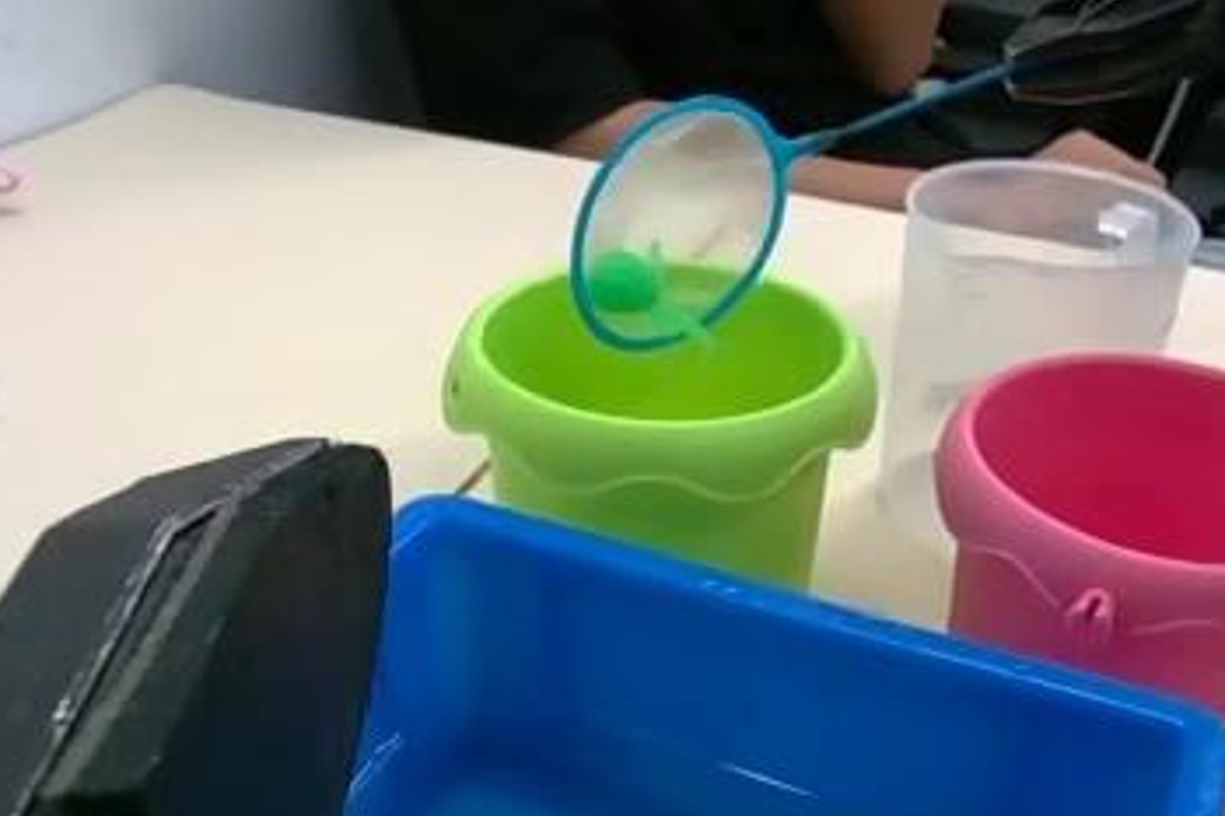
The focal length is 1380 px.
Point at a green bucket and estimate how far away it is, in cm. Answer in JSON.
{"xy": [698, 446], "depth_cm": 34.6}
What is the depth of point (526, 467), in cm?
36.1
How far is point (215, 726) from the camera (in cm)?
6.6
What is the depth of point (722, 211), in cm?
40.2
